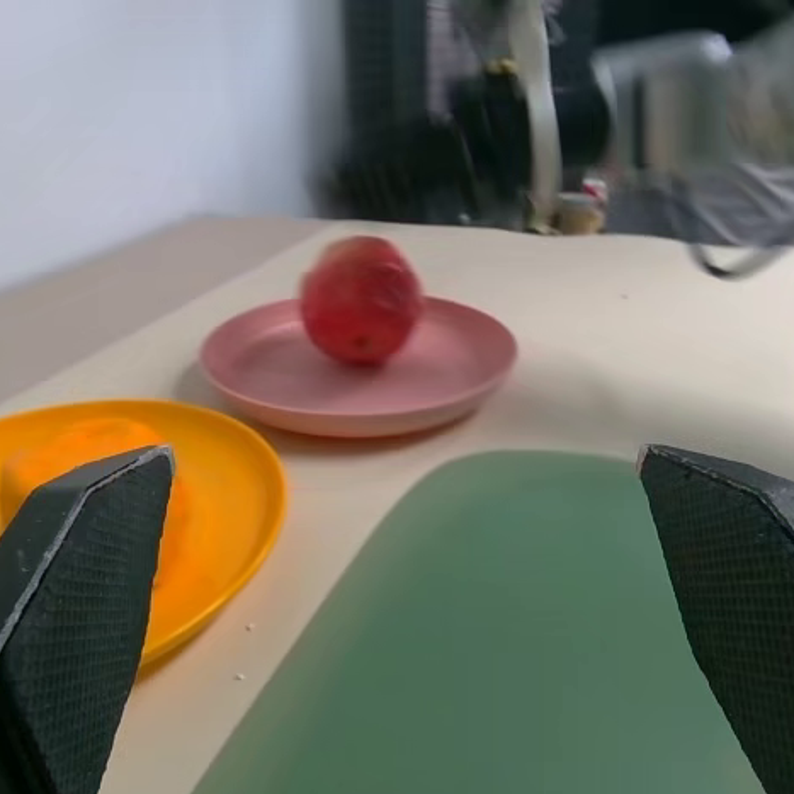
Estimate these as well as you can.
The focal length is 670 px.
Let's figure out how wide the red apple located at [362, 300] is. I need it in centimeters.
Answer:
about 7 cm
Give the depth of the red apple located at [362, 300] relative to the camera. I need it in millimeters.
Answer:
about 376 mm
